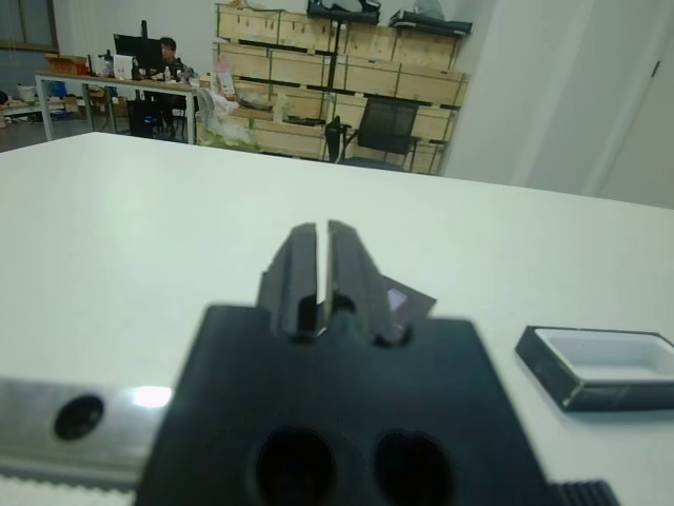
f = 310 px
camera depth of the seated person at <166, 53> ... 3.2 meters
pixel <51, 49> observed depth ... 3.4 meters
more remote of pixel <571, 442> and pixel <464, 148> ... pixel <464, 148>
front-most of the chair at <385, 132>, pixel <66, 157> ... pixel <66, 157>
